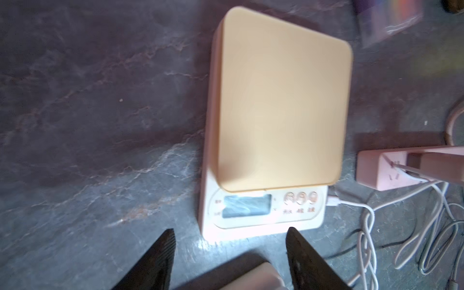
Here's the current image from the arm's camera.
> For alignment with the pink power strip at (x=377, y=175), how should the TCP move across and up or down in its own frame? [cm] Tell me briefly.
It's 17 cm to the right and 3 cm down.
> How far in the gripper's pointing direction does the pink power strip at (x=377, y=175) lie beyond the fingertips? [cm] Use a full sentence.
The forward offset of the pink power strip at (x=377, y=175) from the gripper's fingertips along the gripper's axis is 9 cm.
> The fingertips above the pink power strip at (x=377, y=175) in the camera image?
No.
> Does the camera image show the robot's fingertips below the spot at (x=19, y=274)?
No.
